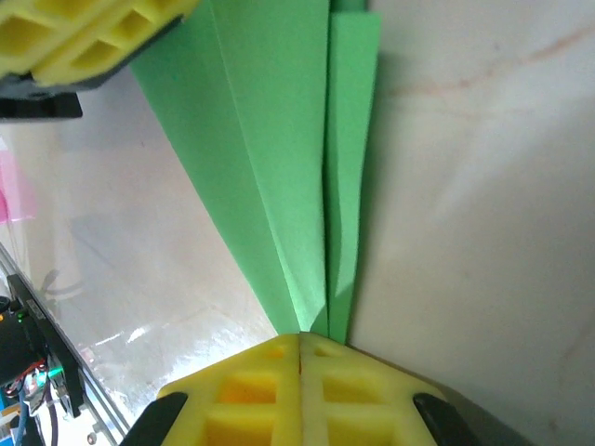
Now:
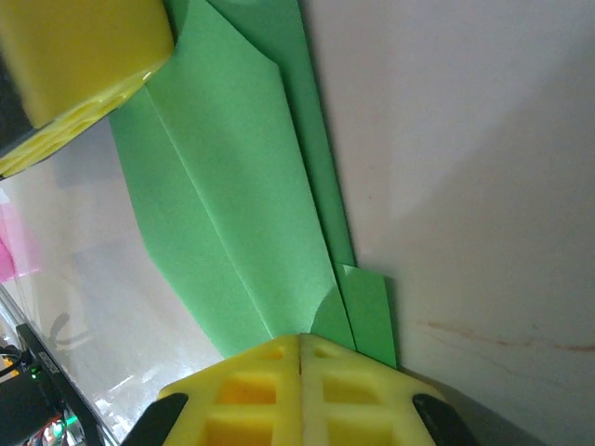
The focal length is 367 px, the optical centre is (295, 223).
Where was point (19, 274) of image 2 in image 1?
[12, 219]
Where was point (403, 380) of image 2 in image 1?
on the gripper
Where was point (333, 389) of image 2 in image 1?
on the gripper
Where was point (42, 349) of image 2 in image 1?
[30, 297]
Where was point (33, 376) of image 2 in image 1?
[19, 321]
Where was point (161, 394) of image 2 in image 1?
on the gripper
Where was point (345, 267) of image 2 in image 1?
moved
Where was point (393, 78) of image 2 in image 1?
out of view
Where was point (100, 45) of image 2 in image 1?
out of view
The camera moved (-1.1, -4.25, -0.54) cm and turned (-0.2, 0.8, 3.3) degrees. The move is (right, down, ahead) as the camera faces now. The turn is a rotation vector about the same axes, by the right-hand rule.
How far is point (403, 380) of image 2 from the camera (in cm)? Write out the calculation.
Same point in image 1: it moves with the camera, so can't triangulate
Estimated depth ≈ 6.8 cm
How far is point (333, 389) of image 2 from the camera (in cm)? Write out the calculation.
Same point in image 1: it moves with the camera, so can't triangulate
Estimated depth ≈ 7.2 cm
